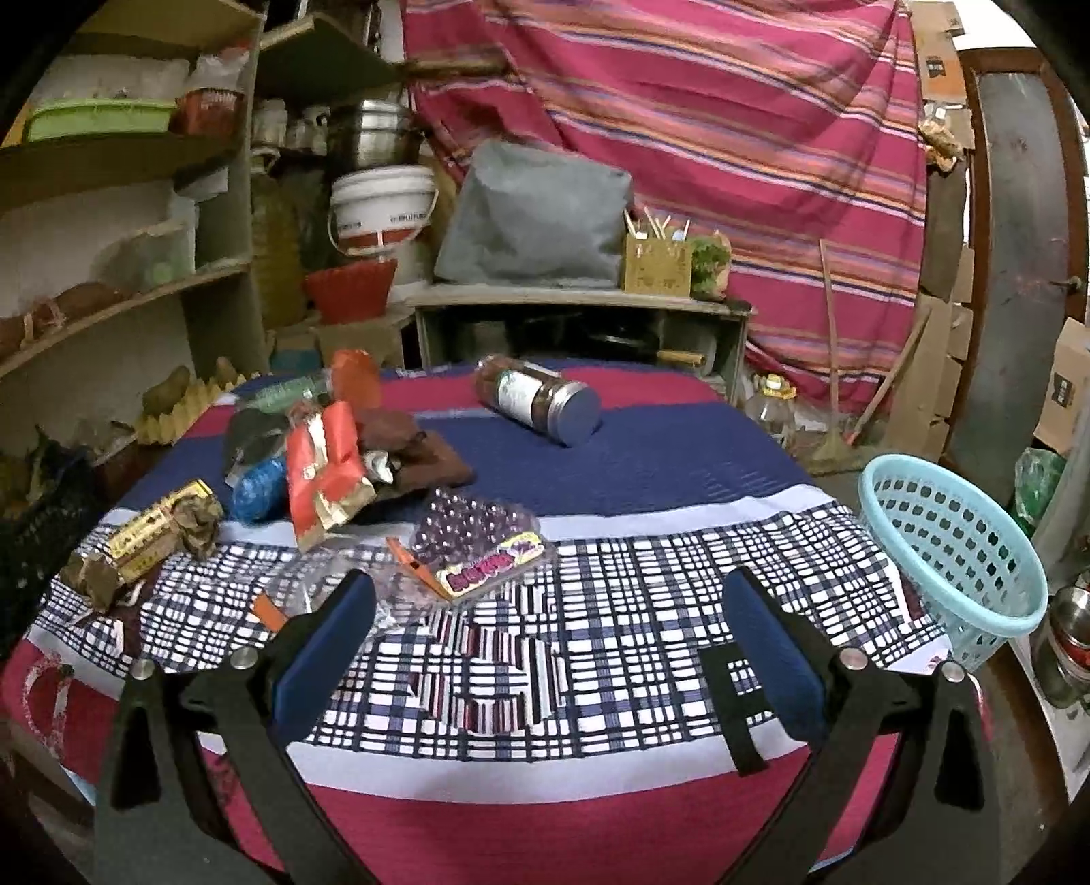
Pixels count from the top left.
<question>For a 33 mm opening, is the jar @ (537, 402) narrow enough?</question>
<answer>no</answer>
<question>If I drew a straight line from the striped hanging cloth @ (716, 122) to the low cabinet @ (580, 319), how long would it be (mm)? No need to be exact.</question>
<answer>794 mm</answer>
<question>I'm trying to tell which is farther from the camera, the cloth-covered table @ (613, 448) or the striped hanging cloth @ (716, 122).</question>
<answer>the striped hanging cloth</answer>
